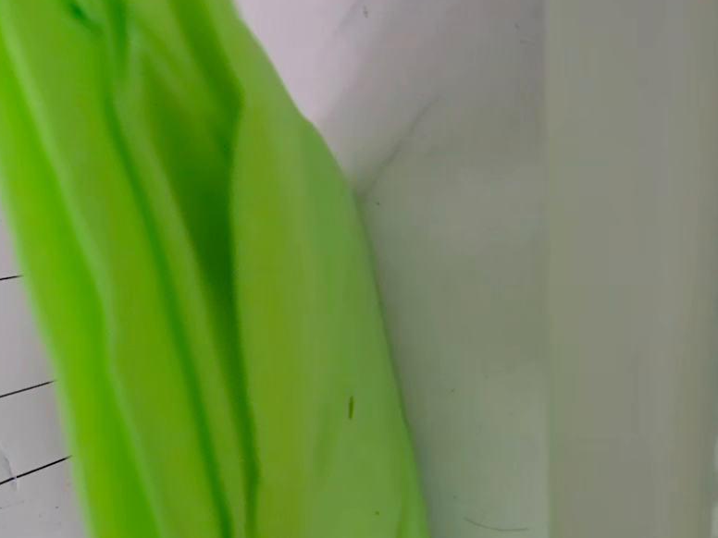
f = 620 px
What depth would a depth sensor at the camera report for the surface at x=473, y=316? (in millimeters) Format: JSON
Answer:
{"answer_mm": 228}
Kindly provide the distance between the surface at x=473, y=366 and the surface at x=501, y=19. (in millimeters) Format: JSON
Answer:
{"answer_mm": 105}
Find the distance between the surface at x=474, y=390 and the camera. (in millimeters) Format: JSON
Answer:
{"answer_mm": 231}
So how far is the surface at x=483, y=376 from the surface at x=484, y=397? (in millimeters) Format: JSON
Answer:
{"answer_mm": 7}
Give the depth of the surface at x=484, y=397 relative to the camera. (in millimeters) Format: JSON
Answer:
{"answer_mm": 229}
